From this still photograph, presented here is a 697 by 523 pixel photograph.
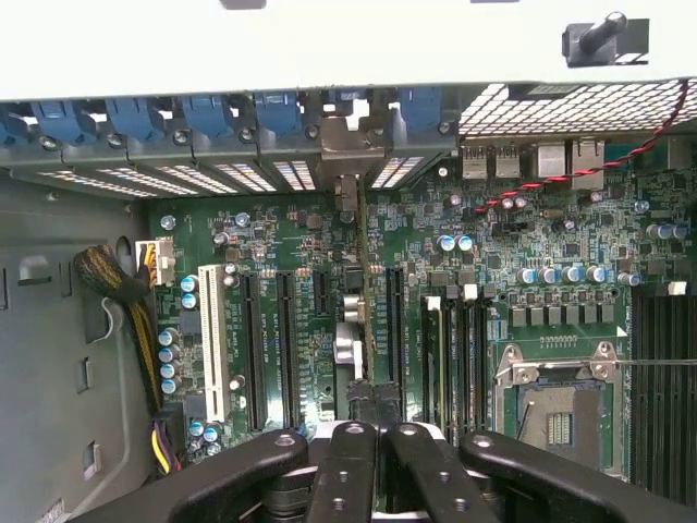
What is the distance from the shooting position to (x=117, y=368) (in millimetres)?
213

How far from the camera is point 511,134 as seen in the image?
0.678ft

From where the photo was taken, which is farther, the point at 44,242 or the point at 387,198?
the point at 387,198

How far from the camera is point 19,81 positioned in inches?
3.54

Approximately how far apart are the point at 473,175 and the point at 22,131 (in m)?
0.192

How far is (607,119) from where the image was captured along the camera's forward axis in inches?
7.29

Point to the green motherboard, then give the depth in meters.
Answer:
(284, 233), 0.241 meters

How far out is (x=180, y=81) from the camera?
91 millimetres

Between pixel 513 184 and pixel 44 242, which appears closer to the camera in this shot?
pixel 44 242

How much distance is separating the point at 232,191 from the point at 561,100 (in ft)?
0.498

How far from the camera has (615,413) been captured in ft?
0.824

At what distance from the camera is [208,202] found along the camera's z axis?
23.9 cm

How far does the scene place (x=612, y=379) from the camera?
25.0 cm

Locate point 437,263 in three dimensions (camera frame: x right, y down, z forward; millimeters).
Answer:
(51, -2, 244)

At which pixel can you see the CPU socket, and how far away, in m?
(554, 403), 0.249 m

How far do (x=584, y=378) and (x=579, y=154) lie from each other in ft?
0.424

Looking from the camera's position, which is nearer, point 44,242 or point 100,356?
point 44,242

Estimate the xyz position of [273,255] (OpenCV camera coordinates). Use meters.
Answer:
(-0.041, -0.006, 0.242)

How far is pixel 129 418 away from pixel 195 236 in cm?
10.2

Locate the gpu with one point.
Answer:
(368, 317)
